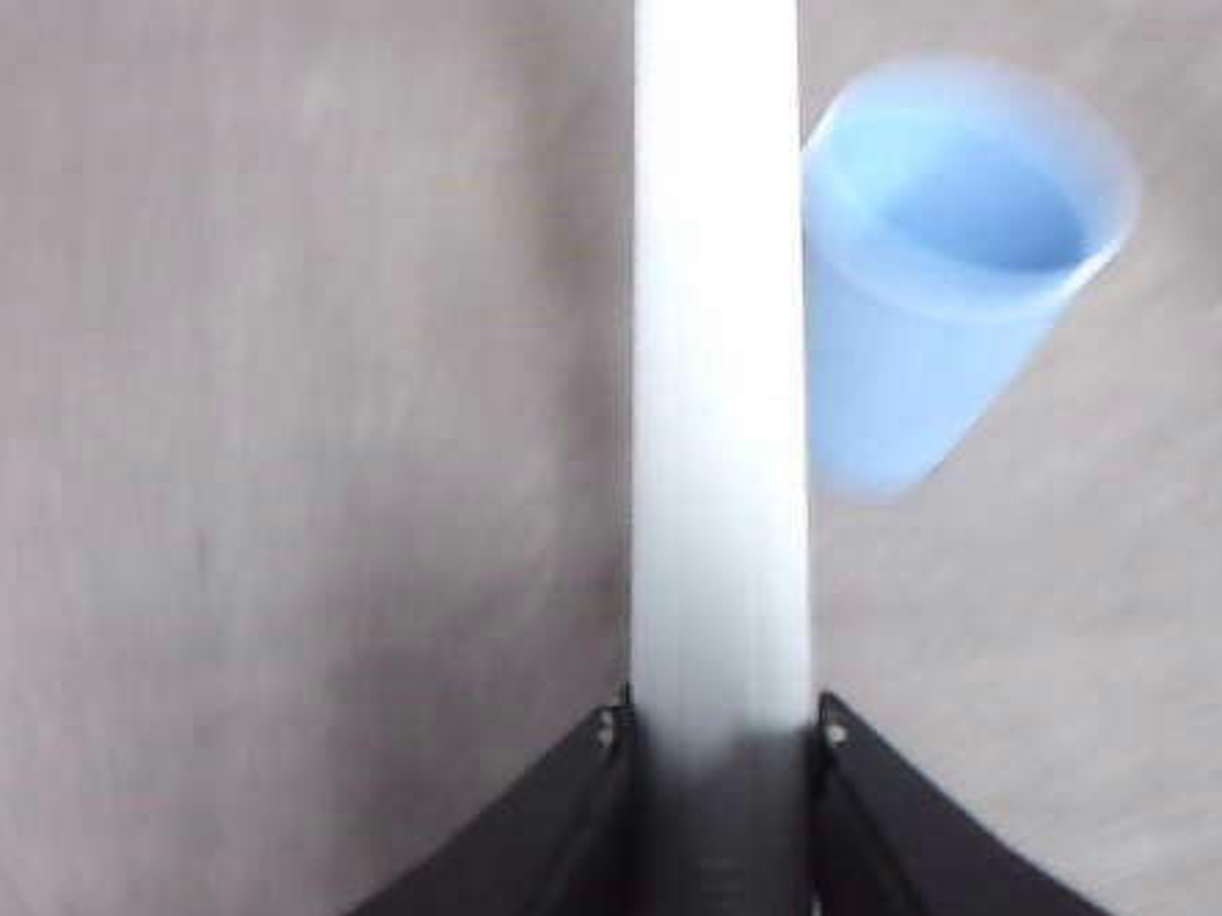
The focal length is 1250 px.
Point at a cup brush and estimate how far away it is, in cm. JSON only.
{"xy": [721, 373], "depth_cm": 11.9}
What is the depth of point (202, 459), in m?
0.370
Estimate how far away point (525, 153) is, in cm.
46.5
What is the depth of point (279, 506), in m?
0.365
